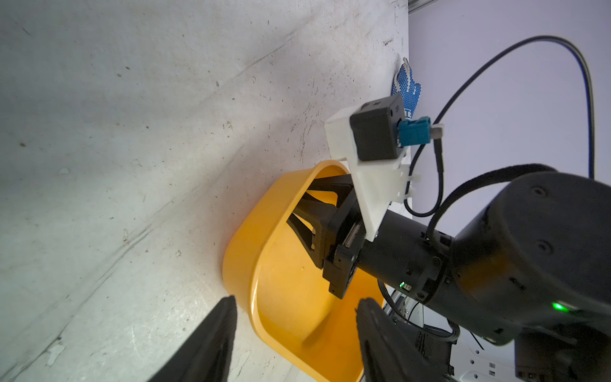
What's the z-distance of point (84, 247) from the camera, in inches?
5.1 inches
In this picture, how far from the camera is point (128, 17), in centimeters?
14.1 centimeters
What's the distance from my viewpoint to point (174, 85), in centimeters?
16.2 centimeters
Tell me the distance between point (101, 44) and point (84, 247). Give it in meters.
0.117 meters
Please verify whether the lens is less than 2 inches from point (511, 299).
nope
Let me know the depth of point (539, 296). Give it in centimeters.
9.7 centimeters
